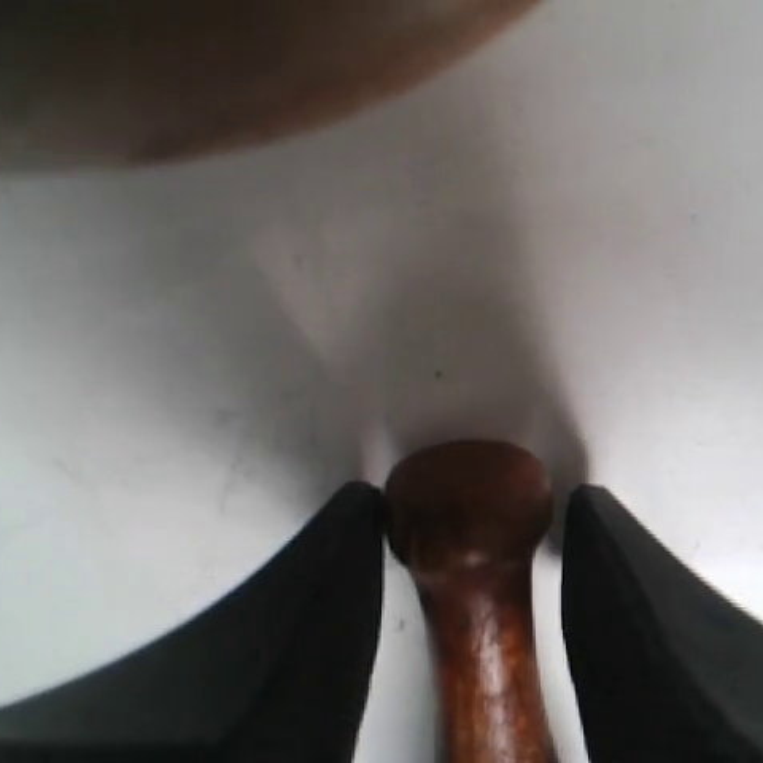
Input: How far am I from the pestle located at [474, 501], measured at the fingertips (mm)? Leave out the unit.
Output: 16
